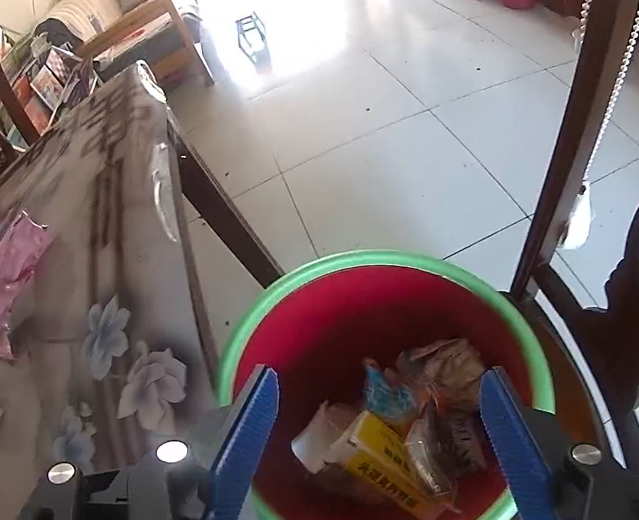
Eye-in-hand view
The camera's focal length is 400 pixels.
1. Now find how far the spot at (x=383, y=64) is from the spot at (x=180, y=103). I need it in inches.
My estimate is 43.7 inches.
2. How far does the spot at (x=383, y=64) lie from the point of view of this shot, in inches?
About 65.1 inches.
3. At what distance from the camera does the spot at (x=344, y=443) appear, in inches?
The camera is 12.3 inches from the spot at (x=344, y=443).
